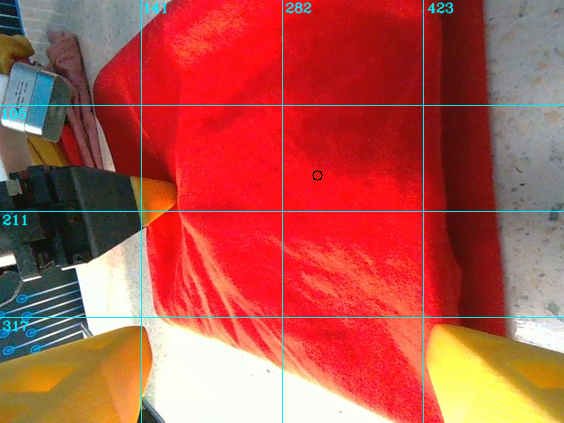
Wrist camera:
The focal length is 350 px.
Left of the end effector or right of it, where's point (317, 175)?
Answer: right
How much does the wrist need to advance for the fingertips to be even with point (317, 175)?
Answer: approximately 7 cm
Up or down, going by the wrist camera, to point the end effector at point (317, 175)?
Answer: up
